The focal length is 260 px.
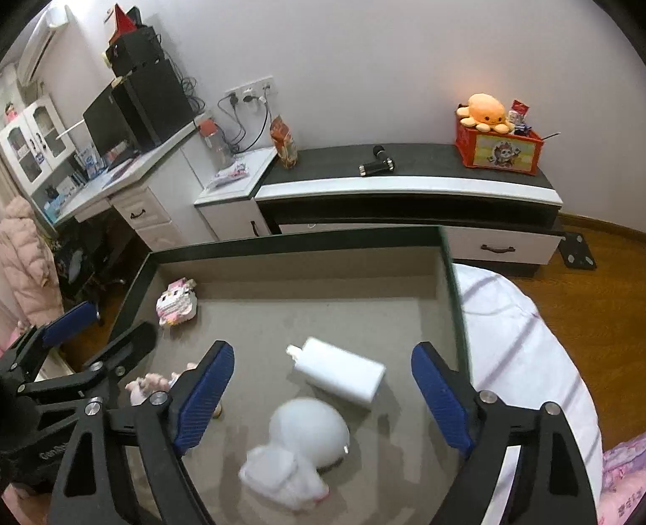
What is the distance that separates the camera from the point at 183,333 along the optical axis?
220 millimetres

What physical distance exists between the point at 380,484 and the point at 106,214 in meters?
2.342

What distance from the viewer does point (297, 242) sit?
0.646ft

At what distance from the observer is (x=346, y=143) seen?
1.074 meters

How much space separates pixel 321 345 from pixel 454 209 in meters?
0.816

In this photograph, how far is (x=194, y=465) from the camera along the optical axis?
0.445 ft

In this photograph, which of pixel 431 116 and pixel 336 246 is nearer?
pixel 336 246

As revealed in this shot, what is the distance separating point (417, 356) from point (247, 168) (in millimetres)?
1107

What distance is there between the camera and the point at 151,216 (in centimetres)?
87.5

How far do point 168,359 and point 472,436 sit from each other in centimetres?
24.9

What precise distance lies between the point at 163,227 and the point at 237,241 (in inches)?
36.97

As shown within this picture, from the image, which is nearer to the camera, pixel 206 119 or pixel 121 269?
pixel 206 119

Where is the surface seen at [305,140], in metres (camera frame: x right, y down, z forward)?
(-0.079, -0.561, 1.091)

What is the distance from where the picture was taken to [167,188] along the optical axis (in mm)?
858

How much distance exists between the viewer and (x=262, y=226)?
1.044m

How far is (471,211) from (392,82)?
57.7 centimetres

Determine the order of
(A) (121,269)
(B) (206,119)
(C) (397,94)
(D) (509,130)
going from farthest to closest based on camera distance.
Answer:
1. (A) (121,269)
2. (B) (206,119)
3. (C) (397,94)
4. (D) (509,130)

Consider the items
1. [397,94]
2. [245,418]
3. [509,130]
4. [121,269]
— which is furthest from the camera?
[121,269]

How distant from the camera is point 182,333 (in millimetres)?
221

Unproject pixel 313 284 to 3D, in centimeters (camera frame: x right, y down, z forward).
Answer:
(-0.8, 1.9, 21.8)

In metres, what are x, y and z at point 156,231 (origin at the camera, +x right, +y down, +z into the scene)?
(-0.714, -0.144, 0.945)

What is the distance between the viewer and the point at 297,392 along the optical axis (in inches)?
6.55
